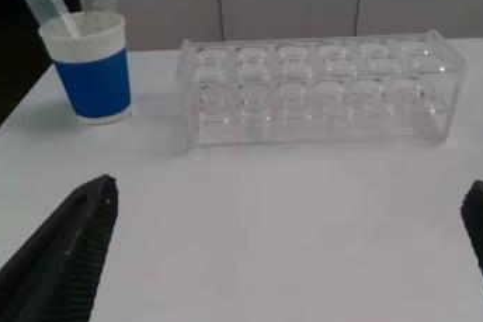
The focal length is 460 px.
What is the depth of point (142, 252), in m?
0.32
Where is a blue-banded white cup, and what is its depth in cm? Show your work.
Pixel: (89, 56)
Opposite edges: (80, 12), (90, 123)
Size in pixels = √((90 − 80)² + (123 − 12)²) = 111 px
Actual size ≈ 10.6 cm
Depth = focal length × actual size / size in pixels = 460 × 10.6 / 111 = 43.9 cm
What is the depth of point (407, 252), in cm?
31.0
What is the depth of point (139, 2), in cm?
116.7
